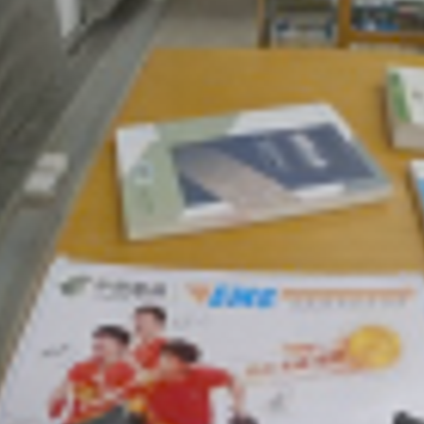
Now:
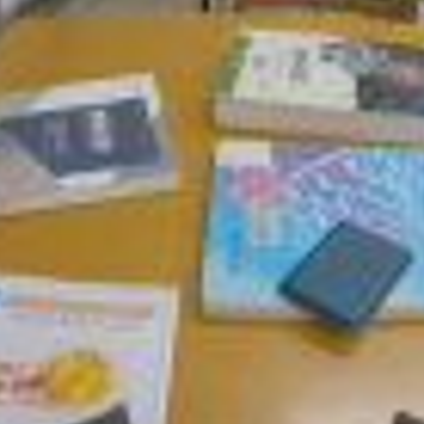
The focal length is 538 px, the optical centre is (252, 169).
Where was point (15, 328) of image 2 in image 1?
[299, 316]
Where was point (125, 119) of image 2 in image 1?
[327, 142]
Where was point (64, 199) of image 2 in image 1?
[306, 208]
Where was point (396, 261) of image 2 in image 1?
out of view
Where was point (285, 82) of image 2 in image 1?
out of view
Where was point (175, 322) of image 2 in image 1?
out of view
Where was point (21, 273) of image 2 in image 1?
[286, 270]
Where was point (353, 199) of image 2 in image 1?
out of view
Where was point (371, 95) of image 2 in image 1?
out of view
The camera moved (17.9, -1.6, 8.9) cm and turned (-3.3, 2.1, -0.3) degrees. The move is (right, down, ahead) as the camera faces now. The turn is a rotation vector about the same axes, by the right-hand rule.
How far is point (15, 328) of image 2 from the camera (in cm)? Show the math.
In image 1: (299, 316)
Lens distortion: too large to triangulate
Depth ~ 31.9 cm
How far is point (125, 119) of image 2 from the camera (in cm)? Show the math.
In image 1: (327, 142)
Lens distortion: small
Corrected for the turn = (327, 142) rotated by (3.3, -2.1, 0.3) degrees = (308, 111)
Shift in x = 308 - 125 = 183 px
Pixels from centre = 308 - 252 = 56 px
Depth = (focal length * move right - pixels from centre * move ahead) / shift = (538 * 17.9 - 56 * 8.9) / 183 = (9630.2 - 498.4) / 183 = 9131.8 / 183 = 49.9 cm
